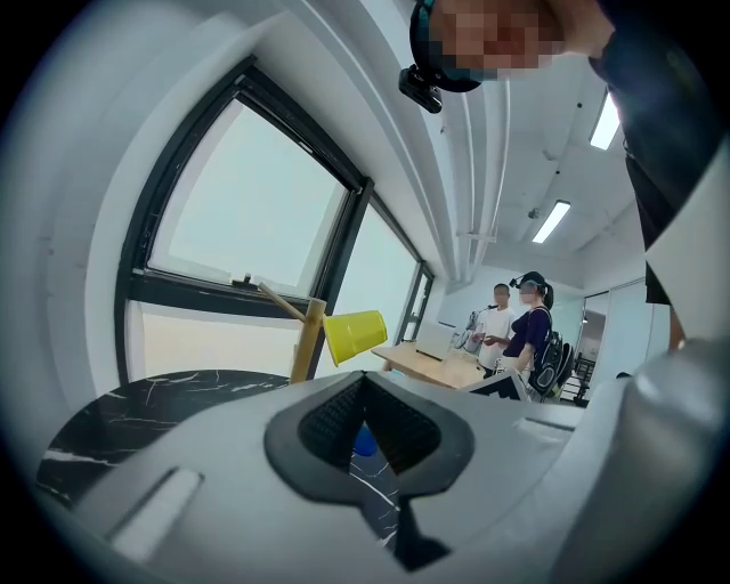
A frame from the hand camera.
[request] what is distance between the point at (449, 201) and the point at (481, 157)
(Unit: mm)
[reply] 481 millimetres
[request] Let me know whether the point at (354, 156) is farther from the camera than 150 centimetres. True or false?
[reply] false
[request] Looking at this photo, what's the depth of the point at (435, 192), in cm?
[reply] 123.5 centimetres
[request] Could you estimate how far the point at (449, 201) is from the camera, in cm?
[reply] 128.1 centimetres
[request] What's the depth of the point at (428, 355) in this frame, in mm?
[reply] 1304 millimetres
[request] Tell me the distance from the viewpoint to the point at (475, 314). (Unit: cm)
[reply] 293.2 centimetres
